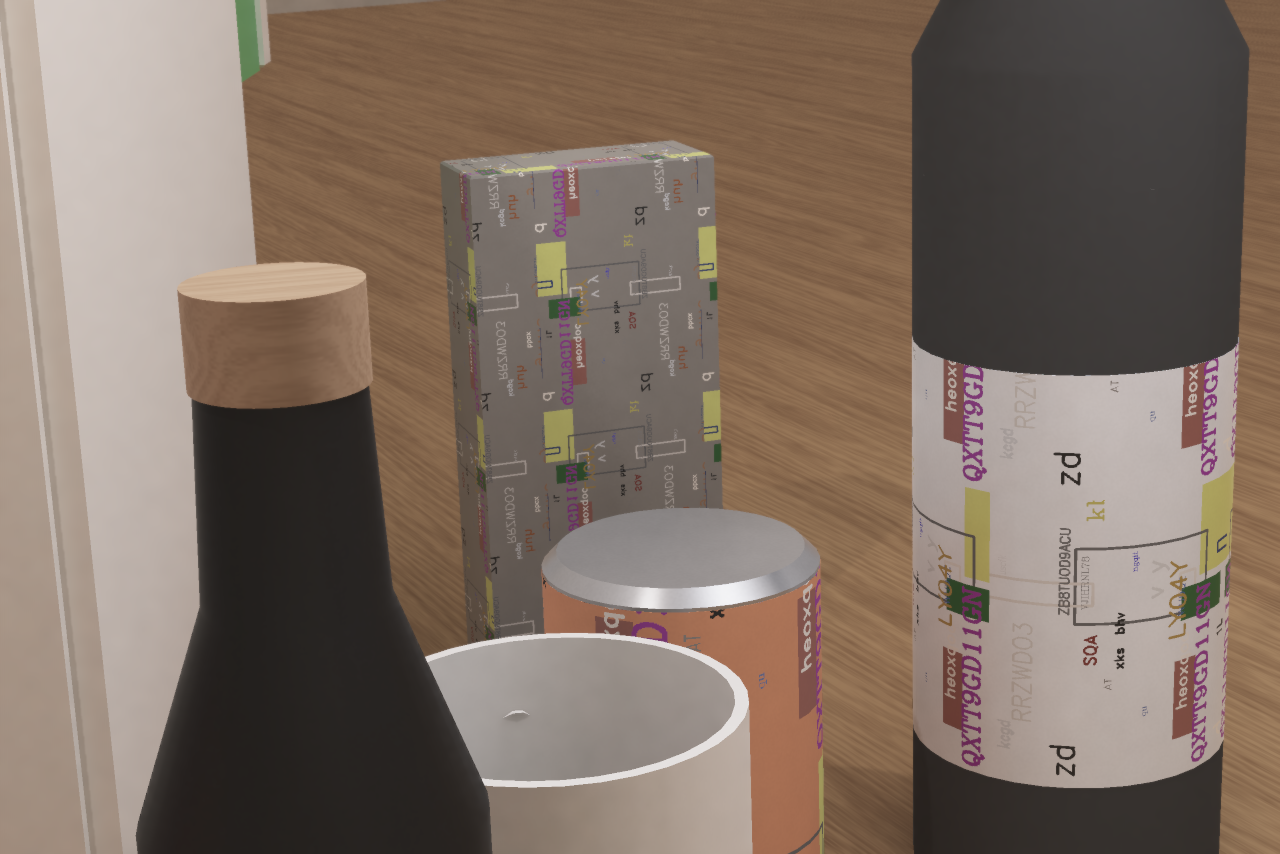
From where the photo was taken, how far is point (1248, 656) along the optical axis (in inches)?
32.06

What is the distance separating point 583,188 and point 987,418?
20.3 centimetres

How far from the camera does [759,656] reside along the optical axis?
1.921ft

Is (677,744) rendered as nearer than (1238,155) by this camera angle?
Yes

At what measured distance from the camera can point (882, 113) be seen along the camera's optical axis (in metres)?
2.115

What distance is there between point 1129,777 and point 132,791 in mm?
263

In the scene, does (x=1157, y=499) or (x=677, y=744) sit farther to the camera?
(x=1157, y=499)

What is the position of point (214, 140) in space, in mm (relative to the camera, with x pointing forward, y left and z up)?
(656, 121, 82)

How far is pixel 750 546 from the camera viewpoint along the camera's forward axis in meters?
0.609

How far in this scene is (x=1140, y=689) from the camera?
0.615 m

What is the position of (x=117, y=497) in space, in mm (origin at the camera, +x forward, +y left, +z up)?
(542, 123, -17)

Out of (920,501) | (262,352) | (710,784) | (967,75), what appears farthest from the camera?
(920,501)

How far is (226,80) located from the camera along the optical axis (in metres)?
0.674

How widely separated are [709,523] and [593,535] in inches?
1.27

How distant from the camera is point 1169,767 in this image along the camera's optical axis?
2.052 ft

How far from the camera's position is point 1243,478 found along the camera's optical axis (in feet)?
3.327

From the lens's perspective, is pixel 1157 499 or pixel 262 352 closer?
pixel 262 352

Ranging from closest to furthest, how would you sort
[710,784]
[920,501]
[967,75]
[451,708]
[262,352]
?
[262,352], [710,784], [451,708], [967,75], [920,501]

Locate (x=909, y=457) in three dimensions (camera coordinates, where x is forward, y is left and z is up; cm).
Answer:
(106.2, -12.4, -1.4)

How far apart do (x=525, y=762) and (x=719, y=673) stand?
0.200 feet

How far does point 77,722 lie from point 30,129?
137 millimetres

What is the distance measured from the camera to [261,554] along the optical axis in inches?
14.40

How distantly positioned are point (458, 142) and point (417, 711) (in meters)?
1.685
